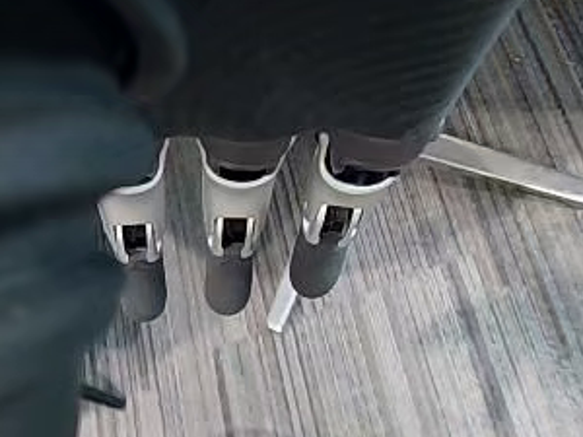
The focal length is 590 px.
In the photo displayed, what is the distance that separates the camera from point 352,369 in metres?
0.65

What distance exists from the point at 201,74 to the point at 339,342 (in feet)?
2.03

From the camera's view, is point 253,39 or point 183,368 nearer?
point 253,39

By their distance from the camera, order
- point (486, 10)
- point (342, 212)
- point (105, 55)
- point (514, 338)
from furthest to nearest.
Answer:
point (514, 338)
point (342, 212)
point (486, 10)
point (105, 55)

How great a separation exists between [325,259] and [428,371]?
1.592 ft

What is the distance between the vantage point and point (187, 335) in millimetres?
759

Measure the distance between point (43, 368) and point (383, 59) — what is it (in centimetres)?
5.6

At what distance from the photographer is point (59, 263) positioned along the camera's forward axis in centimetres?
6.6

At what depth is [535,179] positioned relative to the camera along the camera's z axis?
2.074 ft

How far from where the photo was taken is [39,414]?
0.07 m

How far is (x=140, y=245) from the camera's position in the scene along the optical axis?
5.07 inches

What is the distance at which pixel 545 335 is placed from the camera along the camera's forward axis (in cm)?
58.7

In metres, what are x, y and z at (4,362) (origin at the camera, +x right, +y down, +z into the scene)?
(-0.032, 0.016, 0.061)

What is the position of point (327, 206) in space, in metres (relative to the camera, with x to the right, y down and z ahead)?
(0.008, -0.002, 0.150)

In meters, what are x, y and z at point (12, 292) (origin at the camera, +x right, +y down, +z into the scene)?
(-0.031, 0.008, 0.061)

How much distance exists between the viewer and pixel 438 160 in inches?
26.63

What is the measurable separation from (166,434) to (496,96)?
53.8 centimetres

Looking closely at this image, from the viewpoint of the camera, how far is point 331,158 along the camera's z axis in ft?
0.43

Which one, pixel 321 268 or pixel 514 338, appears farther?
pixel 514 338

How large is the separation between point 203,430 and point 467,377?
315 mm

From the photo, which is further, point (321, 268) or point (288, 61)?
point (321, 268)

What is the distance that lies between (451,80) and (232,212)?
2.47 inches

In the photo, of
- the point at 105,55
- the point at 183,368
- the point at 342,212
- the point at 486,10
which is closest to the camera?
the point at 105,55
